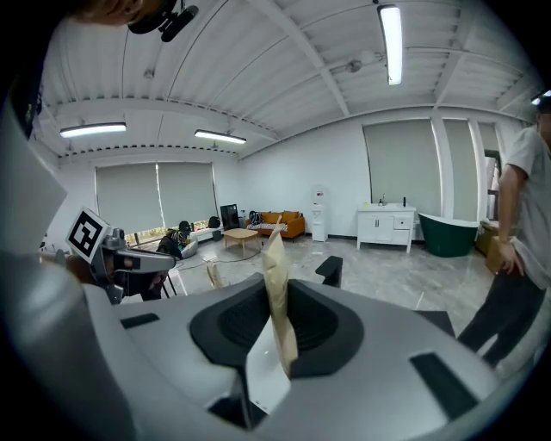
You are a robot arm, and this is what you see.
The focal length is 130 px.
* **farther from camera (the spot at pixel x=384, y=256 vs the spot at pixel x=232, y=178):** the spot at pixel x=232, y=178
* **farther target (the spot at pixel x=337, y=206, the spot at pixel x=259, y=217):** the spot at pixel x=259, y=217
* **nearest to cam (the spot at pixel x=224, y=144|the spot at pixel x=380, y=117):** the spot at pixel x=380, y=117
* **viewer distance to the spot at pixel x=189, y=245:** 285 centimeters
